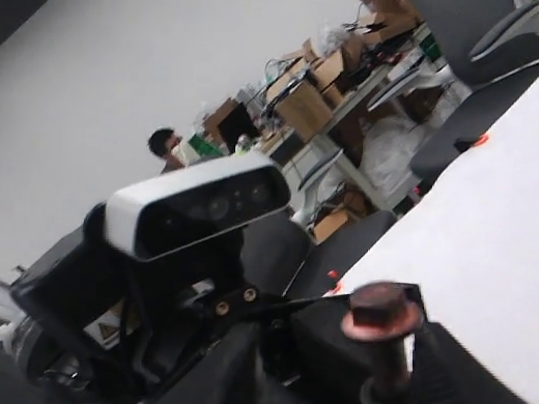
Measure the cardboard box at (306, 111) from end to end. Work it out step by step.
Real size ≈ 21.9 cm
Opposite edges: (289, 94), (323, 128)
Size in pixels = √((323 − 289)² + (128 − 94)²) = 48 px
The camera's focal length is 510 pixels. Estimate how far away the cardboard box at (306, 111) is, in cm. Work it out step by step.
Distance from the camera = focal length × real size / size in pixels = 510 × 21.9 / 48 = 232.7 cm
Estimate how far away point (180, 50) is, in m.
3.45
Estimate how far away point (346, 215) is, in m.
2.47
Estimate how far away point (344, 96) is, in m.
2.48
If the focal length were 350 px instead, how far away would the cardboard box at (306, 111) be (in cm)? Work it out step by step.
Distance from the camera = focal length × real size / size in pixels = 350 × 21.9 / 48 = 159.7 cm
